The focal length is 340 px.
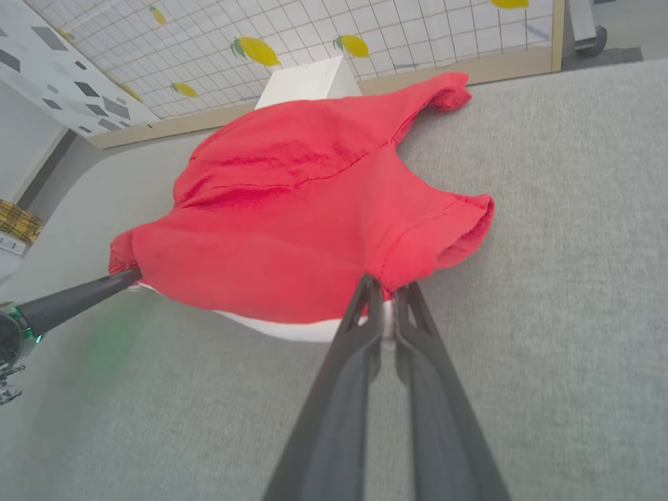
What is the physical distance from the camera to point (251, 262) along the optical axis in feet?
0.744

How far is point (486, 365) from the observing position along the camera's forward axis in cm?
17.1

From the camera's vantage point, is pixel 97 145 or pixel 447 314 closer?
pixel 447 314

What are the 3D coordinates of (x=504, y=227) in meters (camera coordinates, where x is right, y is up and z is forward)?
(0.106, 0.014, 0.202)

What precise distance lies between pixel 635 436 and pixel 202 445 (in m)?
0.242

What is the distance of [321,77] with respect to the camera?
811 mm

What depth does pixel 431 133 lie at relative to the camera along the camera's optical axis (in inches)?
10.84

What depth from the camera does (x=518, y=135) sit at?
0.234m

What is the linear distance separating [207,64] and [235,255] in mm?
941

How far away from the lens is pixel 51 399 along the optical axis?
1.116ft

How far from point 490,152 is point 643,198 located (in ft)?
0.324

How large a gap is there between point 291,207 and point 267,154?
62 millimetres

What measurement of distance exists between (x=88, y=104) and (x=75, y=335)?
1.296m

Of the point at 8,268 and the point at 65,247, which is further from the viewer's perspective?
the point at 8,268

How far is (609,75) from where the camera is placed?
0.757 ft

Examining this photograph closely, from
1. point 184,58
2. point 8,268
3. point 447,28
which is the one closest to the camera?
point 447,28

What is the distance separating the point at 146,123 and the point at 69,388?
48.87 inches

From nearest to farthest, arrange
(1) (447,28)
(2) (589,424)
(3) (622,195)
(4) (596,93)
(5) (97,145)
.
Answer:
(2) (589,424) < (3) (622,195) < (4) (596,93) < (1) (447,28) < (5) (97,145)

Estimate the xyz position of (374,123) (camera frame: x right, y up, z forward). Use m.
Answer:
(0.033, 0.102, 0.273)

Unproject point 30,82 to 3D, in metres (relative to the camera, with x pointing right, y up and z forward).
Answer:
(-1.071, 0.595, 1.285)

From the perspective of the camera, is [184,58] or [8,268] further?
[8,268]

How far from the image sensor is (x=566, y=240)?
7.13 inches

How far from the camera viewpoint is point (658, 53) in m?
0.573
